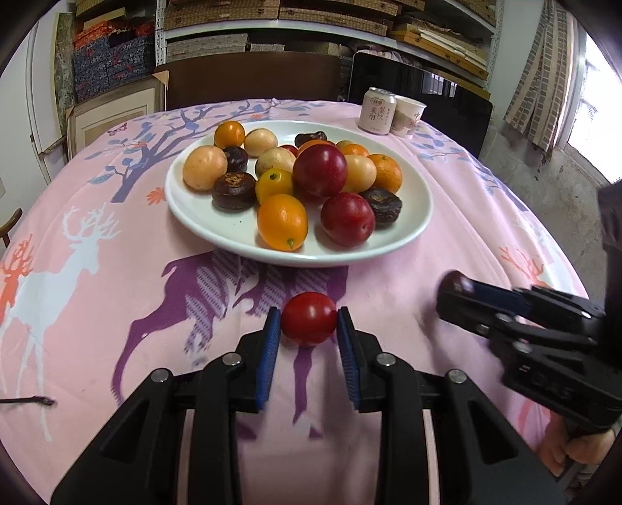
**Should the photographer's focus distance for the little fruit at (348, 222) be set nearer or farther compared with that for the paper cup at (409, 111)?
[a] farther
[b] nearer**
b

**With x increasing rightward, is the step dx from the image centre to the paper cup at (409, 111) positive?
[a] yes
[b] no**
a

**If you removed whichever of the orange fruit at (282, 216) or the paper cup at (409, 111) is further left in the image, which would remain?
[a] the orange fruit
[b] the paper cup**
b

